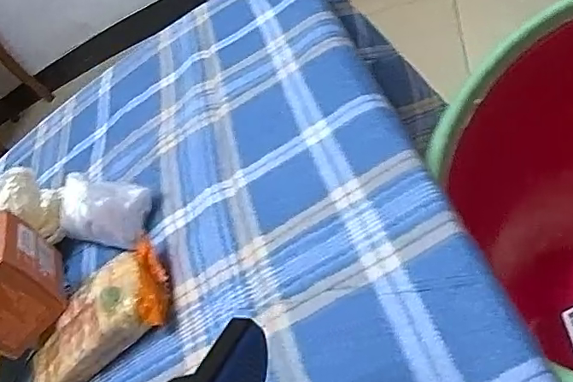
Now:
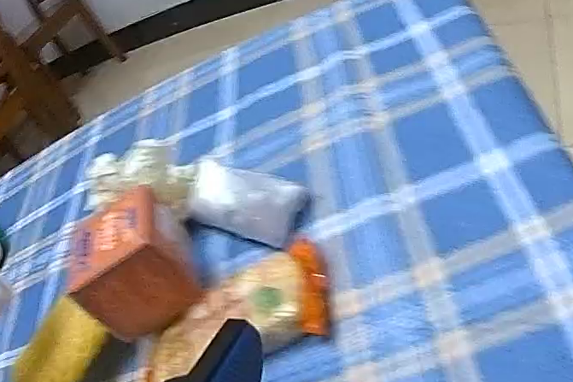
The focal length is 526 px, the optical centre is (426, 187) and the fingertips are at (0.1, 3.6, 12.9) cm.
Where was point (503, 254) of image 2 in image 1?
[320, 222]
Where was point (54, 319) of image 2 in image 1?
out of view
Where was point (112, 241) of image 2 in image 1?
out of view
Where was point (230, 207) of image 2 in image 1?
[86, 218]
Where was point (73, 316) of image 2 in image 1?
out of view
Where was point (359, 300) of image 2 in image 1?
[196, 288]
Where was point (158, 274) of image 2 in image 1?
[21, 289]
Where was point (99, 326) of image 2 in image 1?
out of view
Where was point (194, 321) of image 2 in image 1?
[61, 329]
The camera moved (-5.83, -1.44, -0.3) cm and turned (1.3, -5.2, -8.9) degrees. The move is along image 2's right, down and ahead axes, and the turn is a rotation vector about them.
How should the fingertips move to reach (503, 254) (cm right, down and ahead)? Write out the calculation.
Same point in image 1: (320, 222)
Lens distortion: small
Corrected for the turn = (320, 222) rotated by (-1.3, 5.2, 8.9) degrees = (364, 220)
Shift in x = 364 - 503 = -139 px
Pixels from centre = 364 - 426 = -62 px
Depth = (focal length * move right - pixels from centre * move ahead) / shift = (526 * (-5.83) - (-62) * (-0.3)) / (-139) = (-3066.58 - 18.6) / (-139) = -3085.18 / (-139) = 22.2 cm
Right of the camera = (x - centre x) * depth / focal length = (503 - 426) * 22.2 / 526 = 3.2 cm
Down from the camera = (y - centre y) * depth / focal length = (254 - 187) * 22.2 / 526 = 2.8 cm
From the fingertips = (right, down, depth) - fingertips = (3.2, 2.8, 22.2) - (0.1, 3.6, 12.9) = (3.1, -0.8, 9.3) cm
Is that point where the fingertips would close? no
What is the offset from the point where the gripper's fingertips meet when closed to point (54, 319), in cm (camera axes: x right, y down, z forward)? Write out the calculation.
Same point in image 1: out of view, so can't triangulate
Depth: about 24.7 cm
Right of the camera: about -22.1 cm
Down from the camera: about 7.8 cm
From the fingertips = (right, down, depth) - fingertips = (-22.1, 7.8, 24.7) - (0.1, 3.6, 12.9) = (-22.2, 4.2, 11.8) cm
Is that point where the fingertips would close? no
